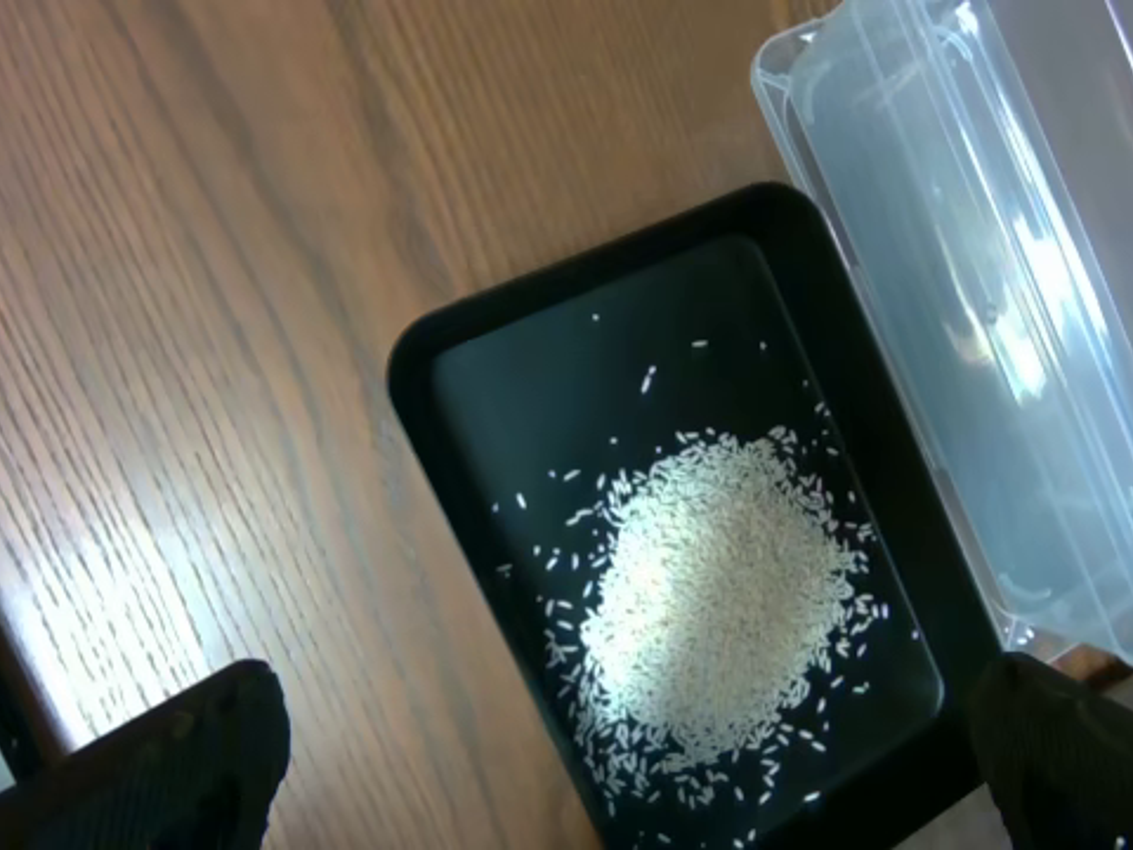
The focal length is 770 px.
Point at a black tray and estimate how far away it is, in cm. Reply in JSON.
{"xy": [475, 404], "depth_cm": 30.6}
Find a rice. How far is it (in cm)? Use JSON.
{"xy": [716, 600], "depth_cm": 33.1}
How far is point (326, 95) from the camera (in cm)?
29.4
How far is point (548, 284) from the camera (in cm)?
29.8
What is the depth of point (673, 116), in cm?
33.2
